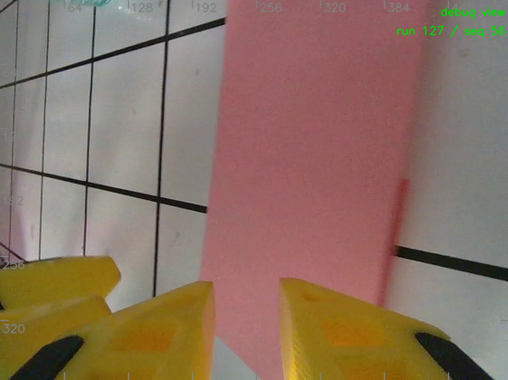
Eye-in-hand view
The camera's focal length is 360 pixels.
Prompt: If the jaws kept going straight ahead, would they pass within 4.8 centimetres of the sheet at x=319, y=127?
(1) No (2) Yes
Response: 2

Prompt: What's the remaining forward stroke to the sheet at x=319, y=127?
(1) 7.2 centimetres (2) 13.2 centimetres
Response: 1

